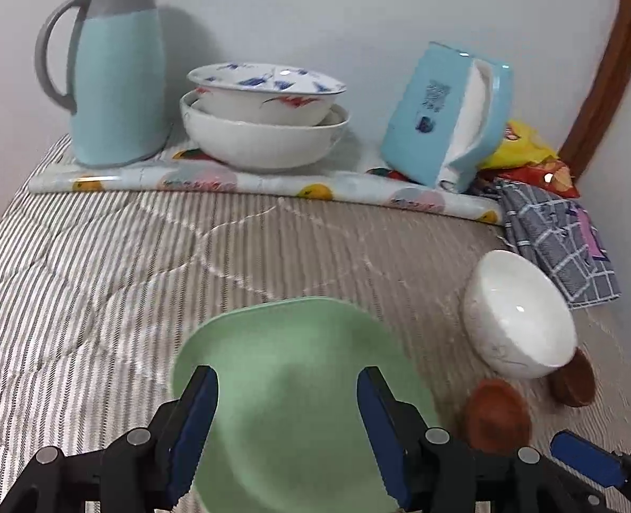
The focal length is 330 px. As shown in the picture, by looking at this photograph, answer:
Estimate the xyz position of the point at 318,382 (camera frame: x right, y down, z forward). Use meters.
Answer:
(0.003, 0.079, 0.196)

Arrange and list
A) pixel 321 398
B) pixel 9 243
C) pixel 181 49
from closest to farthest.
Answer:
pixel 321 398 → pixel 9 243 → pixel 181 49

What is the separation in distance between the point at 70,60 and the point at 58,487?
0.379 meters

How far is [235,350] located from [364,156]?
35.7cm

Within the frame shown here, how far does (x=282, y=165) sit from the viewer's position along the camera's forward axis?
1.063 feet

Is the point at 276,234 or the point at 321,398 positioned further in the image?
the point at 276,234

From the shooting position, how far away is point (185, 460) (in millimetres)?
69

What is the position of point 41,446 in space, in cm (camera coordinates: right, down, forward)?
(-17.4, 11.7, 12.5)

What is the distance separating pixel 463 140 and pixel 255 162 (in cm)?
25.0

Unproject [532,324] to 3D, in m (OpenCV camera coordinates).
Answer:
(0.218, 0.061, 0.266)

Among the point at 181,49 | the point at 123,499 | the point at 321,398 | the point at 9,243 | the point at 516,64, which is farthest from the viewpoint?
the point at 516,64

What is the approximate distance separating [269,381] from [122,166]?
0.302 metres

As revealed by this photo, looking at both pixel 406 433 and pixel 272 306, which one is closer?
pixel 406 433

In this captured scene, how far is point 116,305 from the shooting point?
0.213m

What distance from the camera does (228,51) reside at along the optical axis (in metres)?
0.378

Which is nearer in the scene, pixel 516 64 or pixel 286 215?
pixel 286 215

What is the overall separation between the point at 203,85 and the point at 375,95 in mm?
290

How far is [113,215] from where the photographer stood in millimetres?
274

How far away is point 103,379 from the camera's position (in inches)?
6.79

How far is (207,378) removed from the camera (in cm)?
10.2

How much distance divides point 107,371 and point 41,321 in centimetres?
7.8

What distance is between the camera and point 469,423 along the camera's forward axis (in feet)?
0.602

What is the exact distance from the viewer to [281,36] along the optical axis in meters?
0.378
